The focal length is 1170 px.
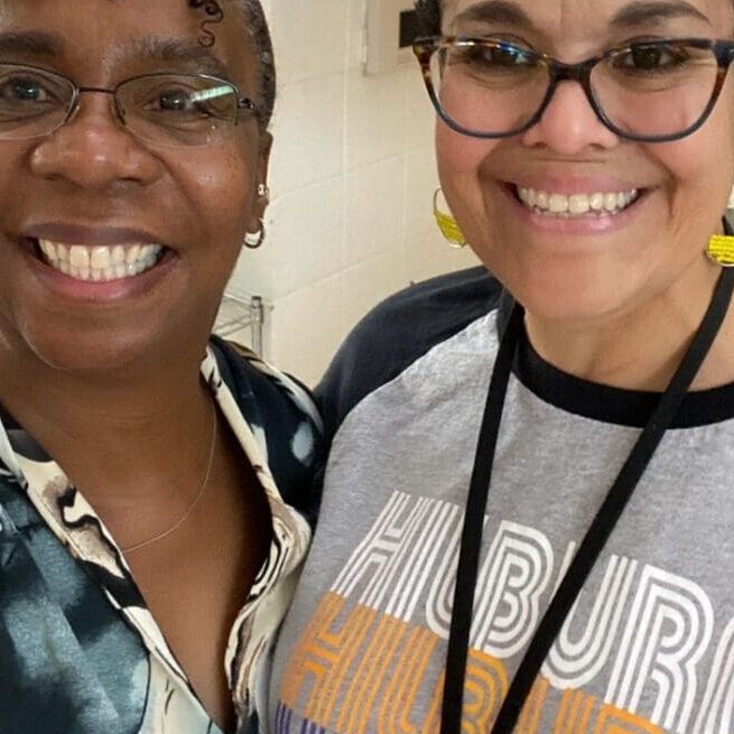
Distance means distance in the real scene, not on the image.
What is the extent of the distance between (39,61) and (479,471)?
54cm

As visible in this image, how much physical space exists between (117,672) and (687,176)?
644mm

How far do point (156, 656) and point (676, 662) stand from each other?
1.45ft

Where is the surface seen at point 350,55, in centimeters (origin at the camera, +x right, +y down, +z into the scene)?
(-4, -68, 252)

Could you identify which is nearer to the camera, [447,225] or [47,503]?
[47,503]

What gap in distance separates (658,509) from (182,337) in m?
0.47

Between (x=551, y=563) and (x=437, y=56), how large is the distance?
1.54 feet

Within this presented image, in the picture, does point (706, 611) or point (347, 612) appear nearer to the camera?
point (706, 611)

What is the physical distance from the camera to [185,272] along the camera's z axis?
43.3 inches

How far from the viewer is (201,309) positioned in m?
1.13

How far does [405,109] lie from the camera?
2739 mm

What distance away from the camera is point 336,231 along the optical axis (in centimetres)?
264

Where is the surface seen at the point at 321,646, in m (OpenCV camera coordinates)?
(-0.04, 0.27, 1.16)

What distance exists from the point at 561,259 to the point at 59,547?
1.65 ft

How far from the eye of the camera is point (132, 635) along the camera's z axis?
1035 mm

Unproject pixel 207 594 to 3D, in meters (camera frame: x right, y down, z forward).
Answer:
(-0.16, 0.23, 1.21)

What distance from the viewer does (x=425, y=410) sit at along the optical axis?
4.11 feet

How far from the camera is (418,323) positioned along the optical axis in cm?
136

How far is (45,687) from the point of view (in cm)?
98

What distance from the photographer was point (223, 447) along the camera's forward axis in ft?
4.33

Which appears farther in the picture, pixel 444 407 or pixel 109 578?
pixel 444 407
